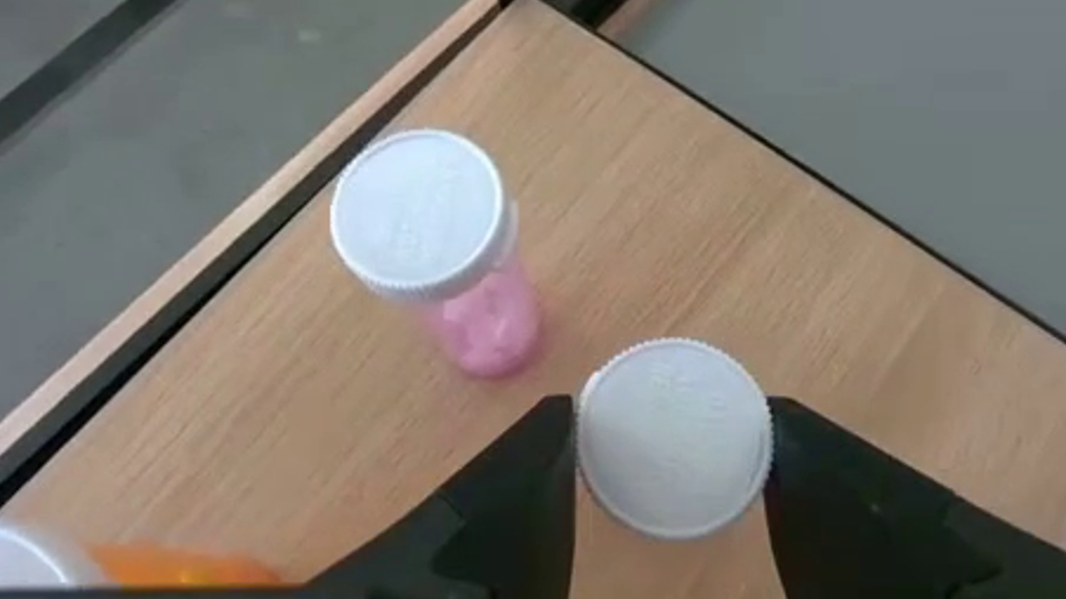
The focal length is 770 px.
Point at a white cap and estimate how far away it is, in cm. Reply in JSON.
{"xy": [675, 418], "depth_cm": 10.7}
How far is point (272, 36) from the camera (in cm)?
121.3
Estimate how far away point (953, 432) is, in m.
0.163
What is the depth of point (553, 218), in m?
0.187
